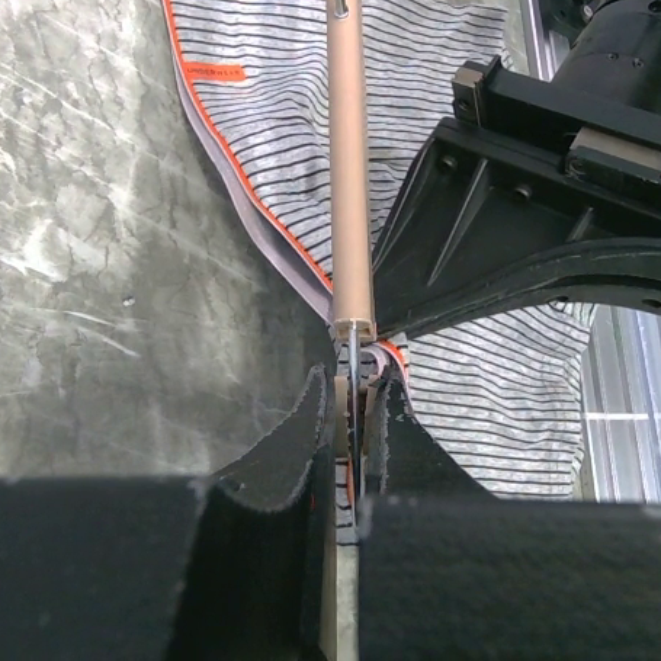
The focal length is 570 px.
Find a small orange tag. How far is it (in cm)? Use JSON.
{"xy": [198, 71], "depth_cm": 26.9}
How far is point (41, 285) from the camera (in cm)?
21.4
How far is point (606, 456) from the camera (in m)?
0.352
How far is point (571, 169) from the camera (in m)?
0.182
